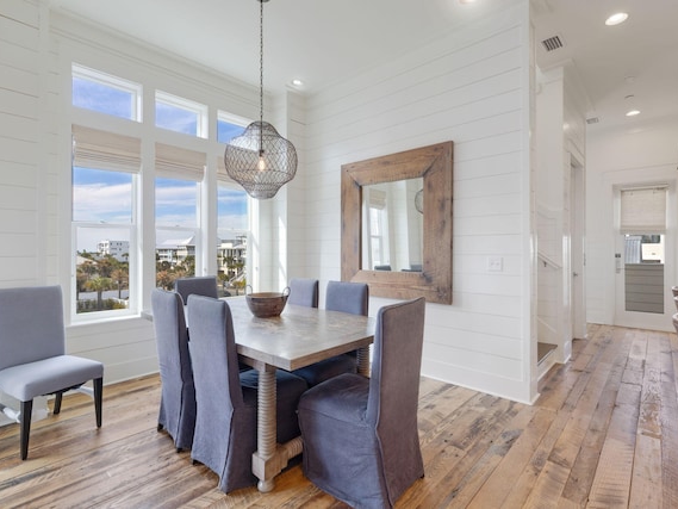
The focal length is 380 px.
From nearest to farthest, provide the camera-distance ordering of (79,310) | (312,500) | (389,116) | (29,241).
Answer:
(312,500) < (29,241) < (79,310) < (389,116)

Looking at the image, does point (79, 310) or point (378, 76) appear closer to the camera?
point (79, 310)

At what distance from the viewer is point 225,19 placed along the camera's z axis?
330 centimetres

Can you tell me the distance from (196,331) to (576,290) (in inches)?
191

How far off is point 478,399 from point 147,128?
4026 millimetres

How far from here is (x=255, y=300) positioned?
8.99 feet

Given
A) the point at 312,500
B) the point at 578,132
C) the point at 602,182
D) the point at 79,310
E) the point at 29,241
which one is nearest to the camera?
the point at 312,500

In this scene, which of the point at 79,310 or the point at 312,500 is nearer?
the point at 312,500

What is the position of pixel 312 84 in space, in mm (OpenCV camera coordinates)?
(-319, -2069, 4574)

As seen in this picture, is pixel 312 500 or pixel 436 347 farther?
pixel 436 347

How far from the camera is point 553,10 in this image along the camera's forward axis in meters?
3.17

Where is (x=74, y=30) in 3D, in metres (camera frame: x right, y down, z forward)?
(-2.31, -1.96, 3.29)

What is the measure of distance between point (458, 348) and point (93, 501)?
9.59ft

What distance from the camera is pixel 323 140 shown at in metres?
4.79

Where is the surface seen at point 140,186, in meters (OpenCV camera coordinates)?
(-1.97, -0.67, 3.73)

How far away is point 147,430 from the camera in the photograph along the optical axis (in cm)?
267

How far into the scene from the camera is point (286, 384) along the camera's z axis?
7.58ft

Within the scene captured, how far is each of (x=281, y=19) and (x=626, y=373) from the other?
473 cm

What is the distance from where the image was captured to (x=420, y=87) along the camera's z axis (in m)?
3.80

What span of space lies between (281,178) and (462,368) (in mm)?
2394

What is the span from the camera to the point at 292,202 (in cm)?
486

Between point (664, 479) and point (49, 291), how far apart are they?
4221 millimetres

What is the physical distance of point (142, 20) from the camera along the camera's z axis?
334 centimetres
